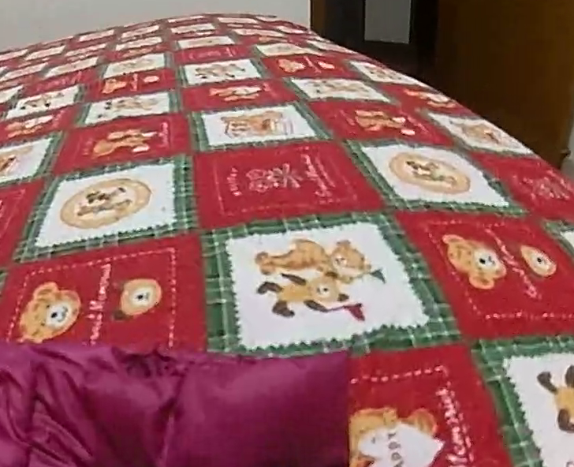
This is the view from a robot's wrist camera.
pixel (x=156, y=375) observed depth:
0.116 metres
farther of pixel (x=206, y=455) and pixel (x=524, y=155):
Pixel (x=524, y=155)
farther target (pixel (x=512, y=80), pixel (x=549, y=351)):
Pixel (x=512, y=80)
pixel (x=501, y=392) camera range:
0.151 metres
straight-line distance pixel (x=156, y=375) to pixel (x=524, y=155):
0.350 metres
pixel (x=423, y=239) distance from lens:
0.231 metres
